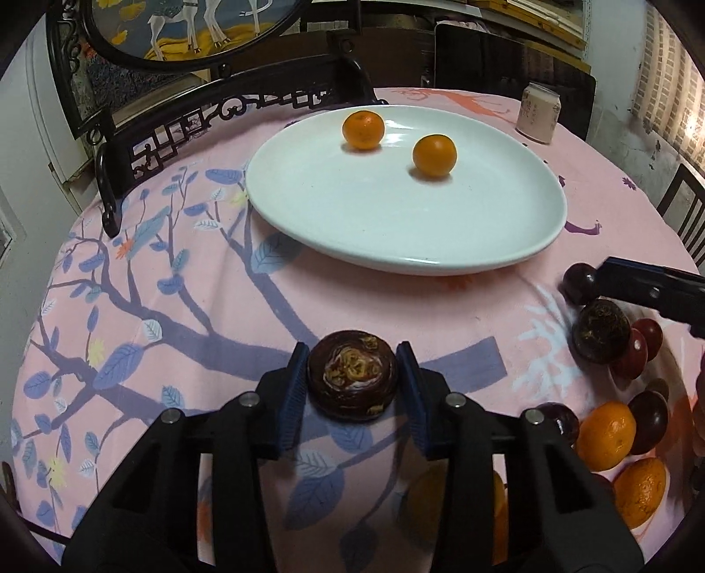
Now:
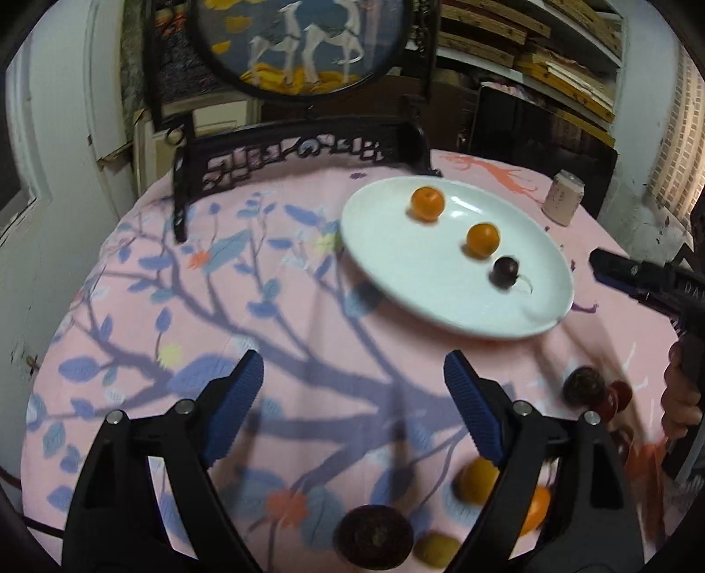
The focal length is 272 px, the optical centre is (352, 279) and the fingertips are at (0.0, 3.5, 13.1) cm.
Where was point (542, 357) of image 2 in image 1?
[533, 292]
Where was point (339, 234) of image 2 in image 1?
[247, 182]
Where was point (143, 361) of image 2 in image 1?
[78, 365]
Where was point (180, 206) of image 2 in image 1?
[108, 201]
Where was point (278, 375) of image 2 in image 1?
[178, 358]
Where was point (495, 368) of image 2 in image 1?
[466, 314]
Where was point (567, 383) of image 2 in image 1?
[577, 328]
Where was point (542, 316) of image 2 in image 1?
[525, 237]
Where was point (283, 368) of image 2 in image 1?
[183, 349]
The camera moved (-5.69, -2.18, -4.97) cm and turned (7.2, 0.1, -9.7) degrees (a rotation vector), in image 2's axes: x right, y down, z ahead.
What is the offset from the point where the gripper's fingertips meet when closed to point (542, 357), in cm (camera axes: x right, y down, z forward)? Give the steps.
Match in image 1: (533, 292)
Lens distortion: too large to triangulate
Depth ≈ 19.0 cm
Right of the camera ≈ 16.8 cm
Down from the camera ≈ 6.9 cm
From the fingertips = (right, down, depth) - fingertips = (16.8, 6.9, 19.0) - (0.0, 3.5, 13.1) = (16.8, 3.4, 5.9) cm
Between the fingers? no
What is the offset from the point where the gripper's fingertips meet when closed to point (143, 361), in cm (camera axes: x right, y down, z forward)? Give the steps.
Match in image 1: (78, 365)
Lens distortion: too large to triangulate
Depth ≈ 16.0 cm
Right of the camera ≈ -16.5 cm
Down from the camera ≈ 6.5 cm
From the fingertips = (right, down, depth) - fingertips = (-16.5, 6.5, 16.0) - (0.0, 3.5, 13.1) = (-16.5, 3.0, 2.9) cm
Between the fingers? no
